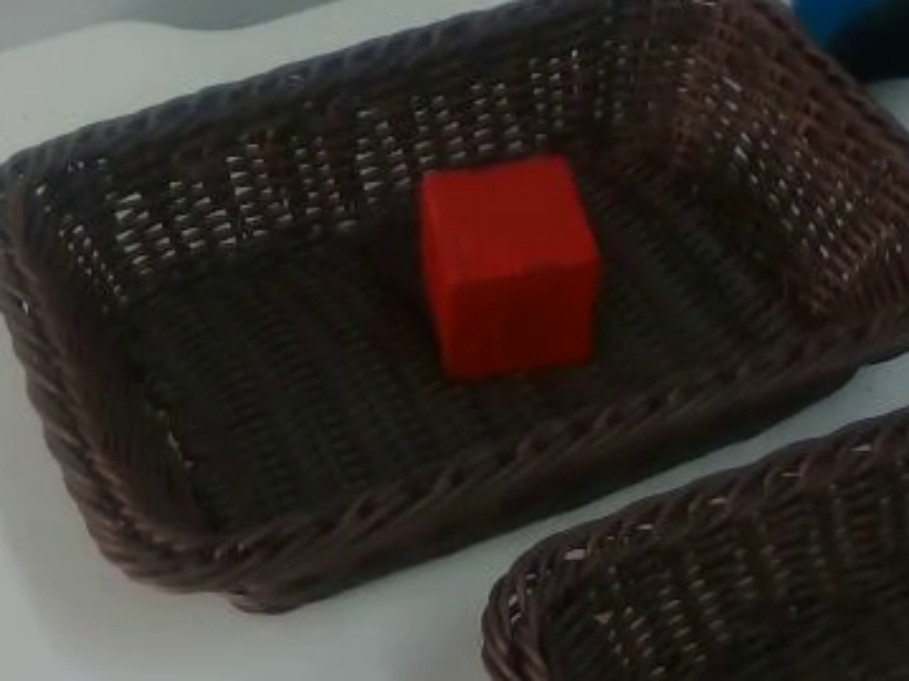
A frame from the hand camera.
How long is the basket @ column 59, row 337?
Answer: 295 millimeters.
